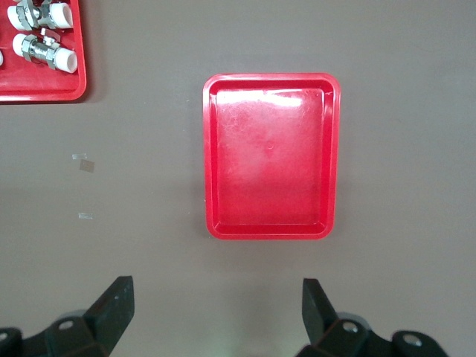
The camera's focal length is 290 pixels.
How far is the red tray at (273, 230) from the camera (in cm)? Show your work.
Physical size ≈ 33.0 cm
Edge pixels: (271, 74), (271, 239)
Apparent size = 239 − 74 = 165 px
Depth = focal length × physical size ÷ apparent size = 290 × 33.0 ÷ 165 = 58.0 cm
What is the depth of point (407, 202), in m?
0.611
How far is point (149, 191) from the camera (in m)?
0.619
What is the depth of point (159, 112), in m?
0.589
